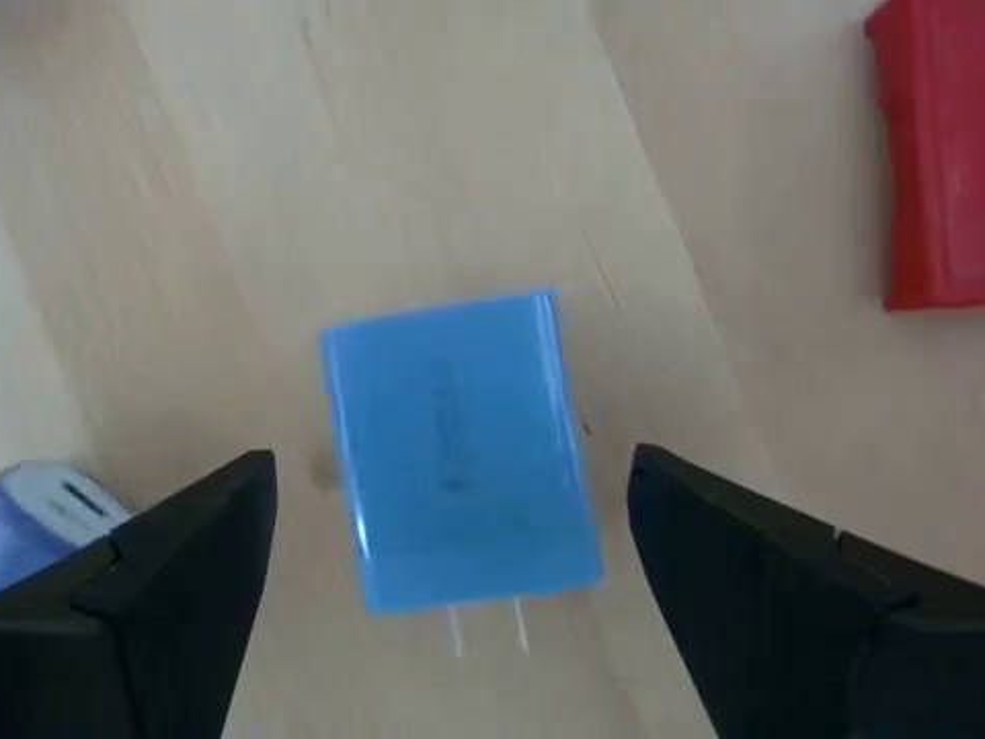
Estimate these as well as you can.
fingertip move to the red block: right by 0.09 m, up by 0.05 m, forward by 0.03 m
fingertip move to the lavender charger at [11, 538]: left by 0.08 m, down by 0.02 m, forward by 0.01 m
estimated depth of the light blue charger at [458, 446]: 0.11 m
